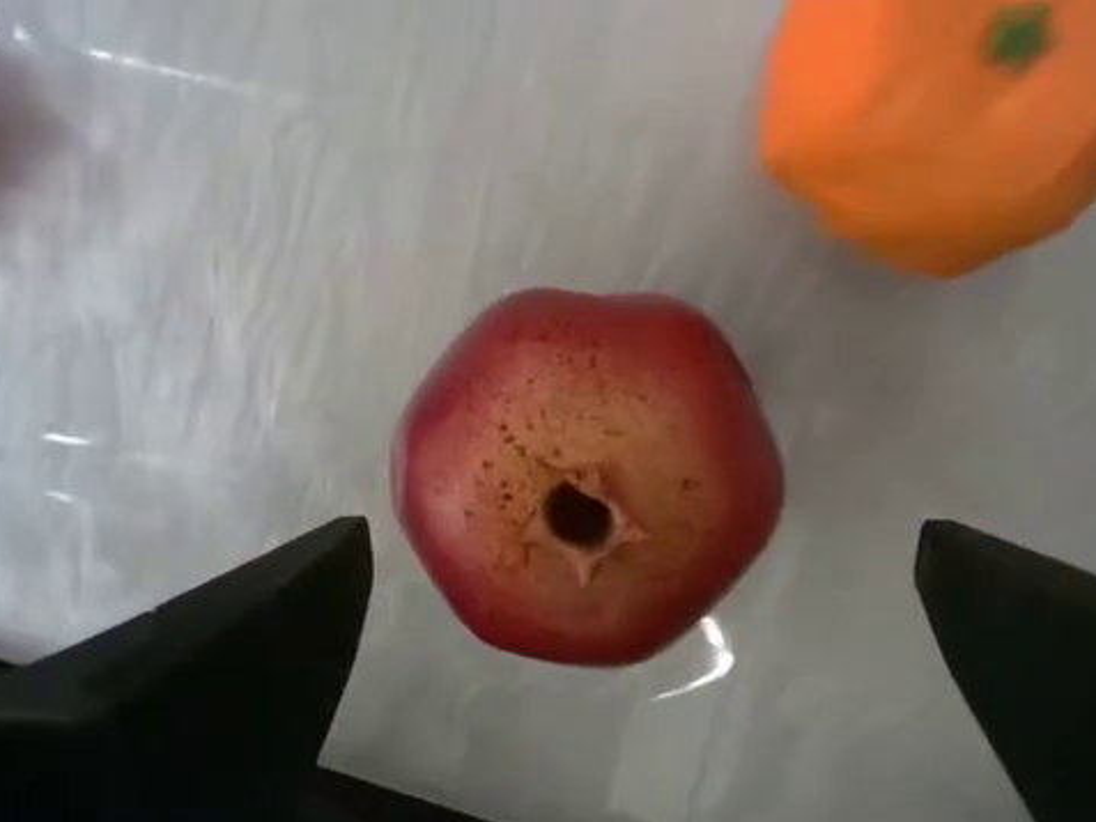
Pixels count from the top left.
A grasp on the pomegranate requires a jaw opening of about 6.8 cm.
